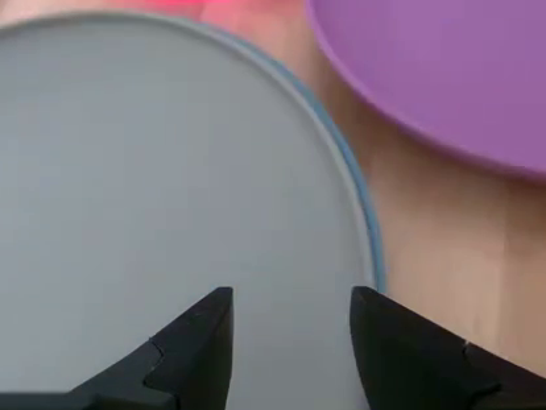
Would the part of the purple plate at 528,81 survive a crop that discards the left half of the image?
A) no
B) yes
B
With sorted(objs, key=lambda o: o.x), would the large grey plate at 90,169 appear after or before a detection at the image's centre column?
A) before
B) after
A
